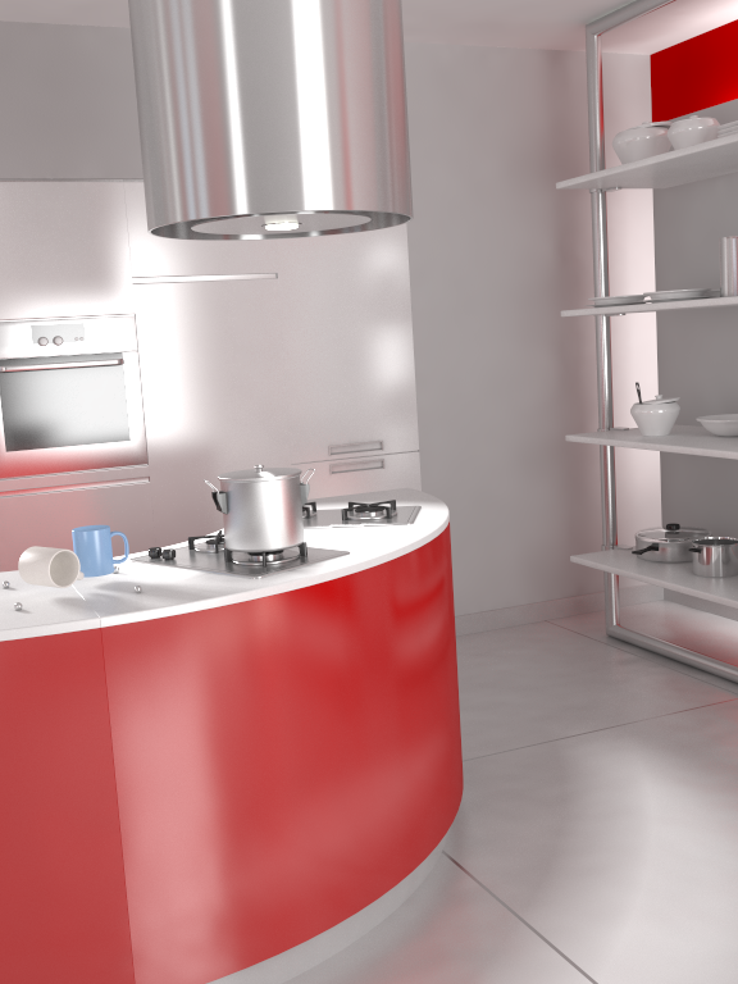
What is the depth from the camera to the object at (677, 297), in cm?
417.9
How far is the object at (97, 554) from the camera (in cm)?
246.5
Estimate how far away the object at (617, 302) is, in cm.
453.1
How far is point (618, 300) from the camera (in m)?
4.509
